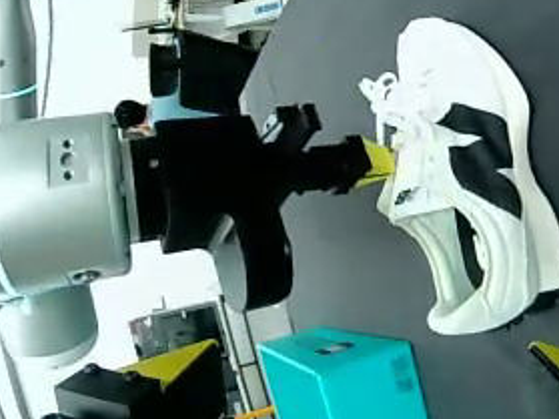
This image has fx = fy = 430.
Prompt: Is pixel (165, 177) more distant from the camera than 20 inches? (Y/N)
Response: N

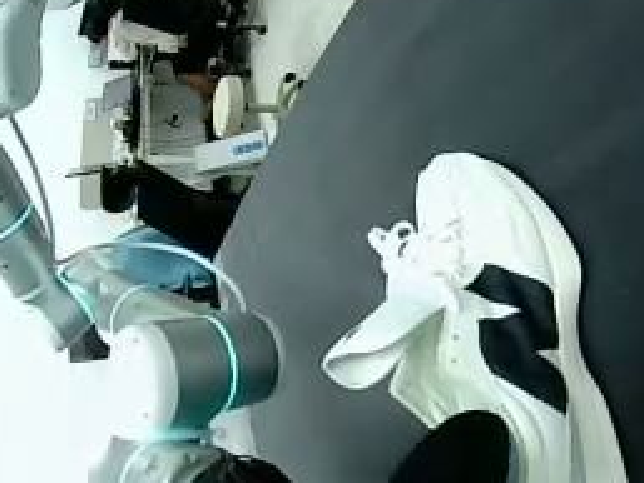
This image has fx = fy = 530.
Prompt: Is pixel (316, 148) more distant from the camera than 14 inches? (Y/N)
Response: Y

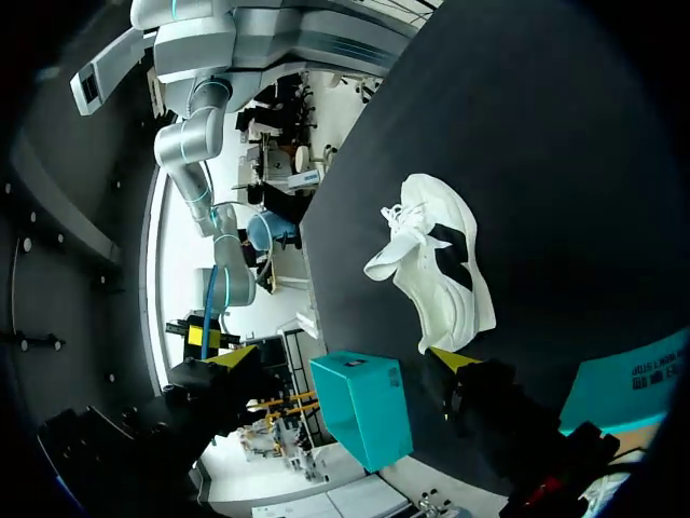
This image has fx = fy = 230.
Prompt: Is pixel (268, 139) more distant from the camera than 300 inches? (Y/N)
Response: N

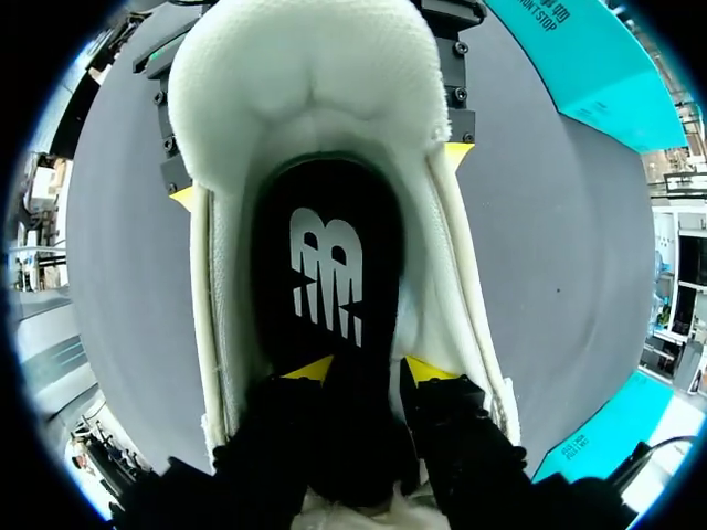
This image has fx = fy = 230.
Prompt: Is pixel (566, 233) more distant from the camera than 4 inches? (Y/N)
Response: Y

